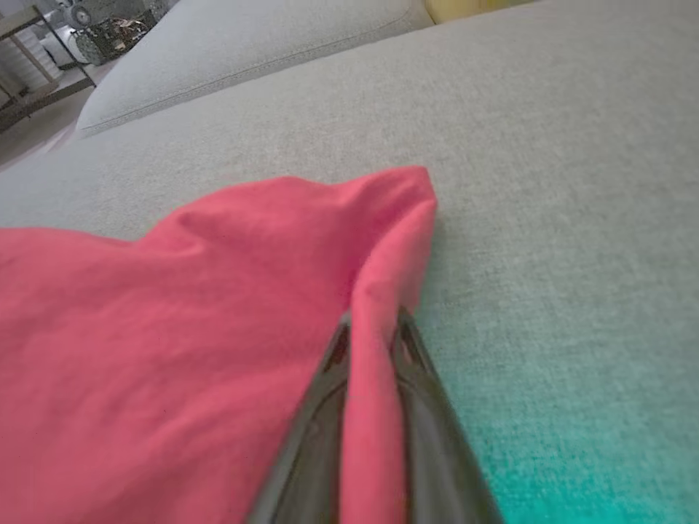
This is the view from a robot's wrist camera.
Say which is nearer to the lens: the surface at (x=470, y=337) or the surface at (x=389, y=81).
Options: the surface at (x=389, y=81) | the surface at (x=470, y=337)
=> the surface at (x=470, y=337)
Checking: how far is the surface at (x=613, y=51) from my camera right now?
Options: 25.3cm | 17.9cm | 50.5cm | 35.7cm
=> 17.9cm
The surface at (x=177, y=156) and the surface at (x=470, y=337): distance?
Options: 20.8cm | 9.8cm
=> 20.8cm
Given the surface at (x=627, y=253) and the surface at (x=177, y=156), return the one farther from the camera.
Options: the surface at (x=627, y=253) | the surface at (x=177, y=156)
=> the surface at (x=177, y=156)
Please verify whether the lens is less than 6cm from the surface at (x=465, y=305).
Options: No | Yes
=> No
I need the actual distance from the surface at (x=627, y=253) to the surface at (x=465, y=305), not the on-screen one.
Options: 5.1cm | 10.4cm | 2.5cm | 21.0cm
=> 5.1cm
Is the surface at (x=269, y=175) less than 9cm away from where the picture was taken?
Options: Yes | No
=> No
